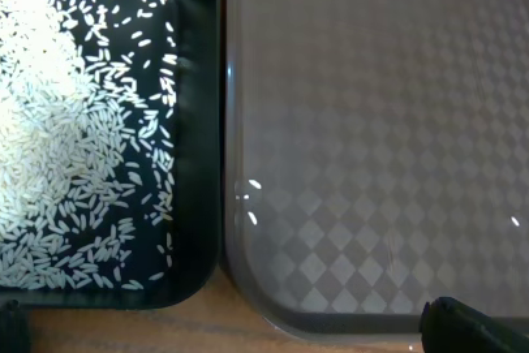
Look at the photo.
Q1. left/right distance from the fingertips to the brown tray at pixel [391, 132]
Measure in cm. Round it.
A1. right 11

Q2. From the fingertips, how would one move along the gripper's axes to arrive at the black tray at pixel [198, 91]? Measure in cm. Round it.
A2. left 1, up 1 and forward 14

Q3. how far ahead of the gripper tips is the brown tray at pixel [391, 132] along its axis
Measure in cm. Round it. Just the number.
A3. 18

